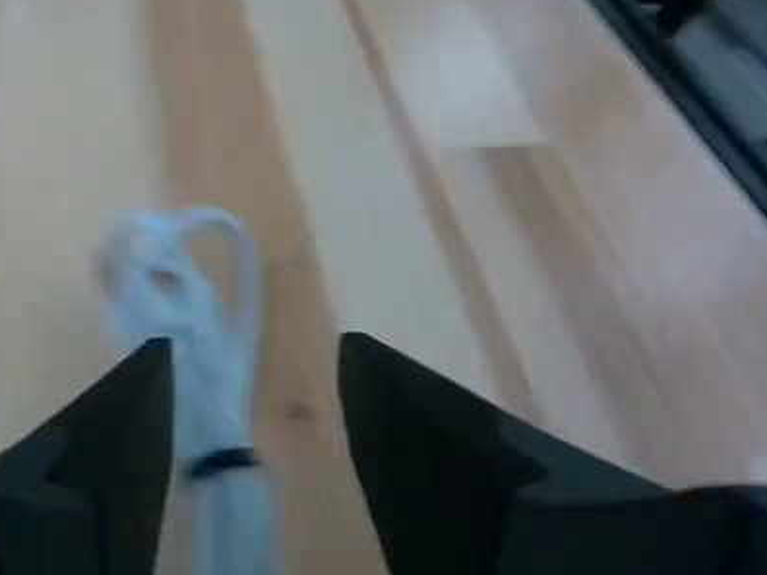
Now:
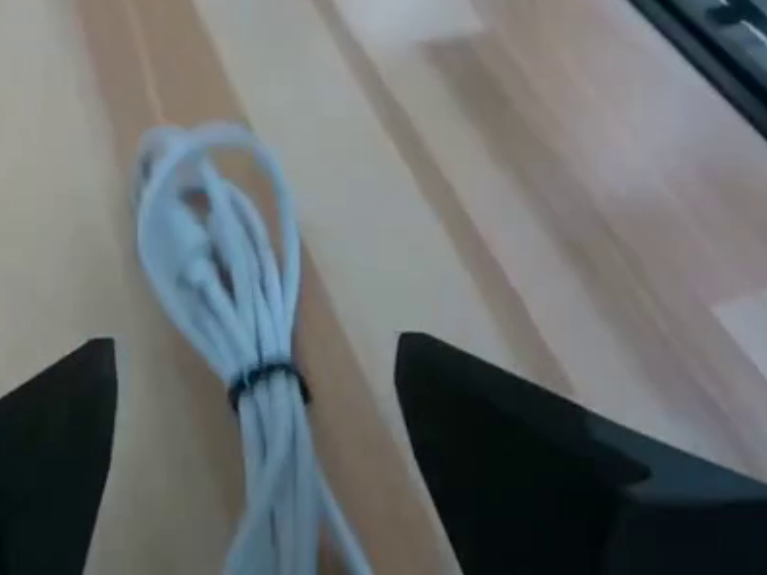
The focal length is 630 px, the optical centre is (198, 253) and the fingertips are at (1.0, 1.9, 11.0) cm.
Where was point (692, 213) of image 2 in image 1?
[723, 335]
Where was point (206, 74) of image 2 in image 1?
[263, 142]
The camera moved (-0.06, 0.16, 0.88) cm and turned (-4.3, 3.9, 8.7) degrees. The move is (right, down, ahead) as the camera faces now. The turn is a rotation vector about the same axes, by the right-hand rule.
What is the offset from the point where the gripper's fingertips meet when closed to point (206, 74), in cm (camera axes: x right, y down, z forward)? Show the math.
Match in image 1: (263, 142)
Lens distortion: small
Without the rotation = (263, 142) rotated by (4.3, -3.9, -8.7) degrees = (199, 88)
Shift in y = 88 - 74 = 14 px
Pixels from centre = 88 - 253 = -165 px
Depth = (focal length * move down - pixels from centre * move ahead) / shift = (630 * 0.16 - (-165) * 0.88) / 14 = (100.8 - (-145.2)) / 14 = 246 / 14 = 17.6 cm
Right of the camera = (x - centre x) * depth / focal length = (206 - 198) * 17.6 / 630 = 0.2 cm
Down from the camera = (y - centre y) * depth / focal length = (74 - 253) * 17.6 / 630 = -5.0 cm
From the fingertips = (right, down, depth) - fingertips = (0.2, -5.0, 17.6) - (1.0, 1.9, 11.0) = (-0.8, -6.9, 6.6) cm
Is that point where the fingertips would close? no
